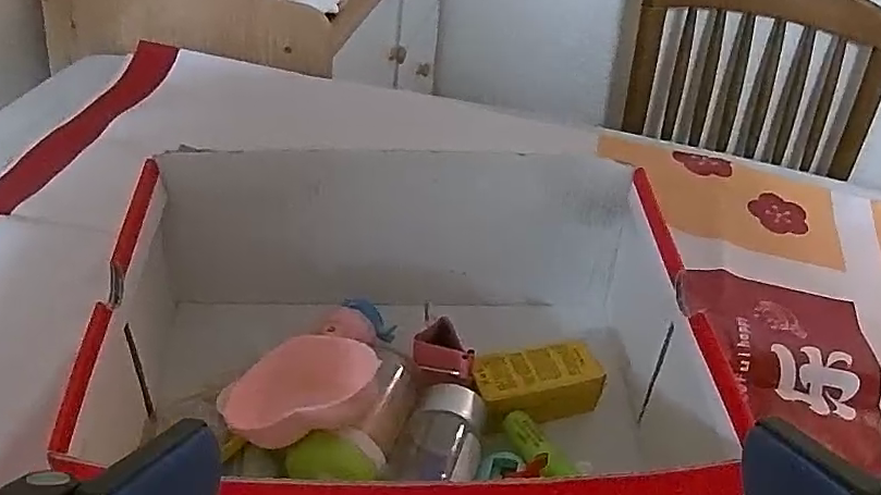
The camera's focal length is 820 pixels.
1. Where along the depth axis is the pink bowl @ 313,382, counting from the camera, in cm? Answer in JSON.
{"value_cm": 37.0}
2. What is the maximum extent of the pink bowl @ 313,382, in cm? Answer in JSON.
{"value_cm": 7.8}
